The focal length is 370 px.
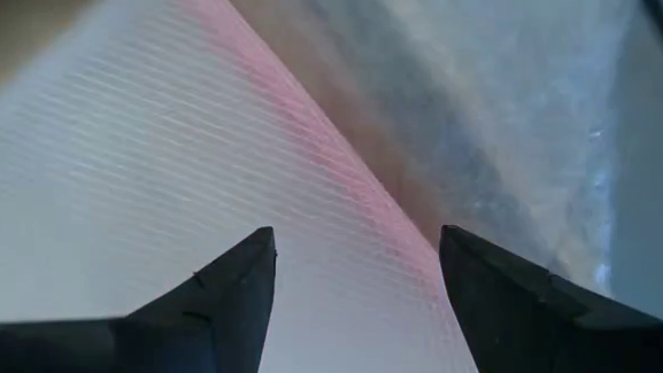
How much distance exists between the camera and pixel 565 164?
161 mm

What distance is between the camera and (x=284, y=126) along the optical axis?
156mm

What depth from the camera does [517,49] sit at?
15.3 cm

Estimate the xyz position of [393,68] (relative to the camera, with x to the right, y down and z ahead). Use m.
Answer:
(0.026, -0.049, 0.155)

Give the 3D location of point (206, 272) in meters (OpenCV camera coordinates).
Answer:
(-0.025, 0.017, 0.075)

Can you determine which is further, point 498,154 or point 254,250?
point 498,154

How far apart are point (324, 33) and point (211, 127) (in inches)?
2.36

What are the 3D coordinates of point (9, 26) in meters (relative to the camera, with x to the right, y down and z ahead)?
(-0.121, -0.060, 0.139)

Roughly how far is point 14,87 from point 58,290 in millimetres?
81

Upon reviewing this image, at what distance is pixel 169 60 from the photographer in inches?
5.86

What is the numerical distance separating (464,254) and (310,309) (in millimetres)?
90

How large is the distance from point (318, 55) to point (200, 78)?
49mm

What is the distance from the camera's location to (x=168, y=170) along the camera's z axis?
0.152m

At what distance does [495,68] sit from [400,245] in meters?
0.084

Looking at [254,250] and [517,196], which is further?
[517,196]

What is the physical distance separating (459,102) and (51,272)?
18.1 centimetres

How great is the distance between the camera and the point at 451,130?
15.9 centimetres

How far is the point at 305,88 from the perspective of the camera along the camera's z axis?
155 millimetres

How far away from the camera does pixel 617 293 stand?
17.1 cm

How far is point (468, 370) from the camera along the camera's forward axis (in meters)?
0.168

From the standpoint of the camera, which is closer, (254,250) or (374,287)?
(254,250)
